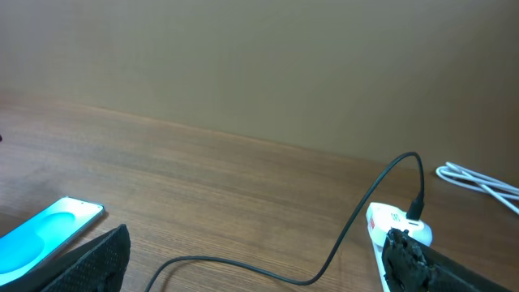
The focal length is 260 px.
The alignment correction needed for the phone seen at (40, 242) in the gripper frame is 24 centimetres to the left and 15 centimetres down.
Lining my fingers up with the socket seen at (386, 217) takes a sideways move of 16 centimetres to the right.
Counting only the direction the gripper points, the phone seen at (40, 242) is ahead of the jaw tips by 15 centimetres.
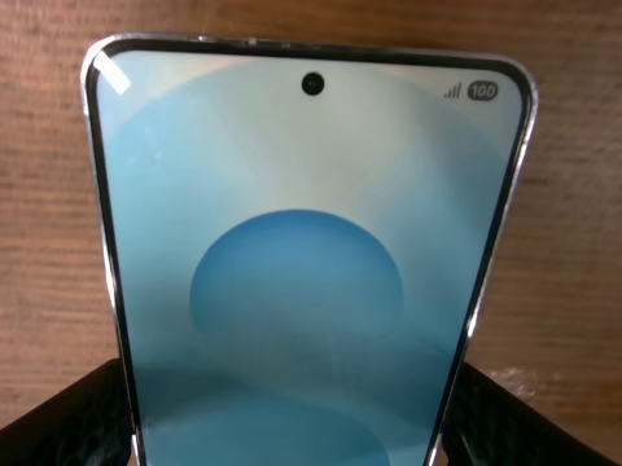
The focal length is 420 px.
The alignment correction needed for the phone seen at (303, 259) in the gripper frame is 0 centimetres to the right and 3 centimetres up.
